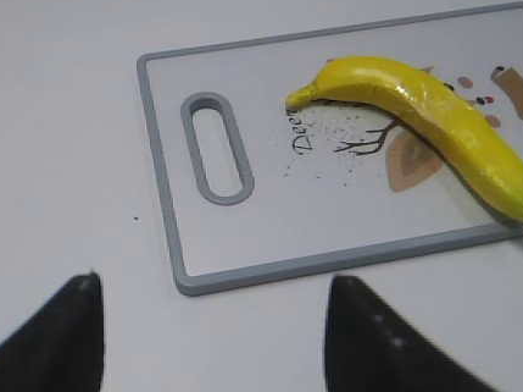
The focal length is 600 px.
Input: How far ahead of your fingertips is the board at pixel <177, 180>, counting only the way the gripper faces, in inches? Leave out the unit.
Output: 11.6
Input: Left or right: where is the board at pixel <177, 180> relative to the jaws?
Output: left
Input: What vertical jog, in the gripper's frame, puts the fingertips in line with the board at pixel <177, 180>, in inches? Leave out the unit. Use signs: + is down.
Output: 3.5
